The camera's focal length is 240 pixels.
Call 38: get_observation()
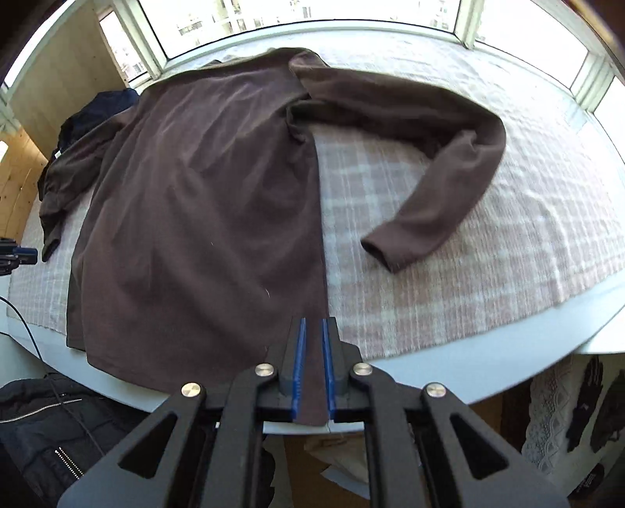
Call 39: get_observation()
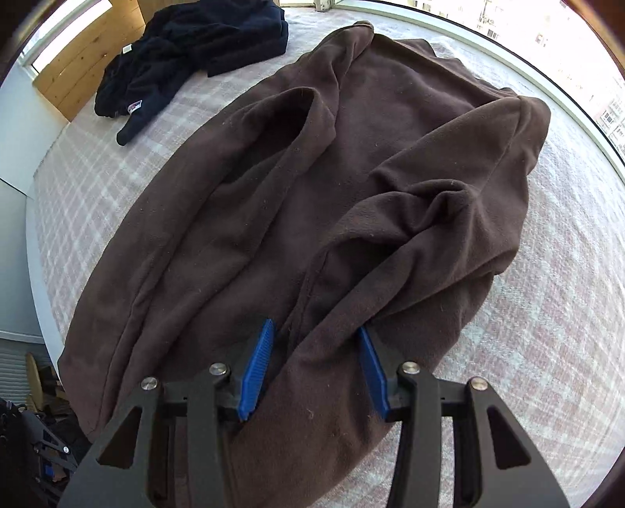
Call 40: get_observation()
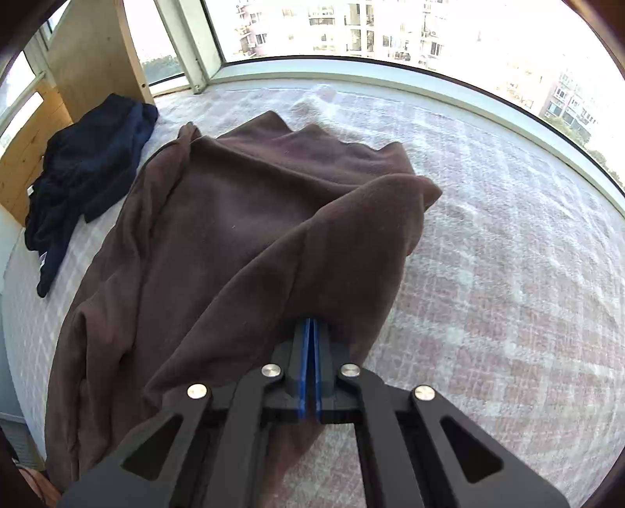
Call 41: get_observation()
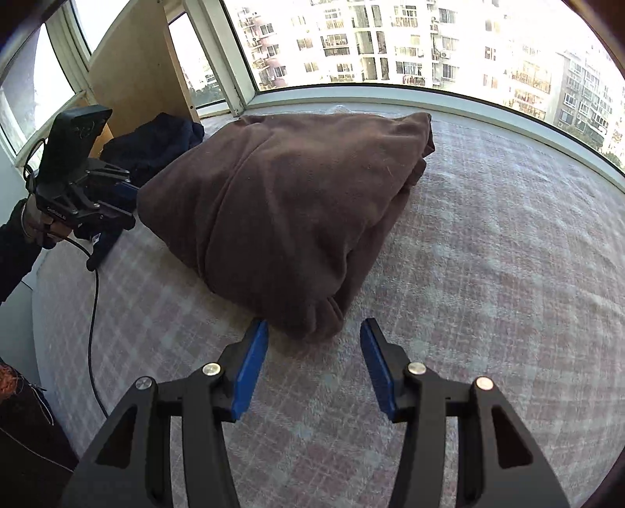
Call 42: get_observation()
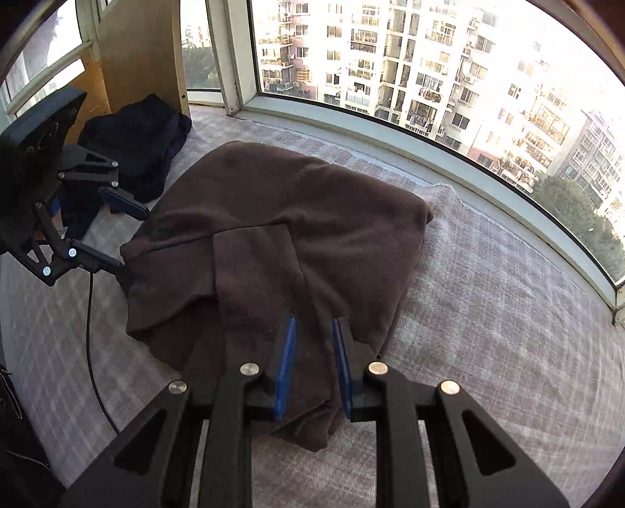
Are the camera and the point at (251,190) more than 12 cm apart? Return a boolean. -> True
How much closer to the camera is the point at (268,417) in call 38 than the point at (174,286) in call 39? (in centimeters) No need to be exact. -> 8 cm.
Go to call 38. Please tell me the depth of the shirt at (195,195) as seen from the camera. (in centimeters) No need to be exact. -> Approximately 24 cm.
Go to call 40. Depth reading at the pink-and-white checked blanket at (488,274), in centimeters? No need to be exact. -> Approximately 13 cm.
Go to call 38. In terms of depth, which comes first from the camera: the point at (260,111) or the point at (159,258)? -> The point at (159,258).
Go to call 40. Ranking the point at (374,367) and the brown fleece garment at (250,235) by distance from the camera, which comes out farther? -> The brown fleece garment at (250,235).
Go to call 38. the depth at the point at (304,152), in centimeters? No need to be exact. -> Approximately 25 cm.
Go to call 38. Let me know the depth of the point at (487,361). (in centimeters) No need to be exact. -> Approximately 18 cm.
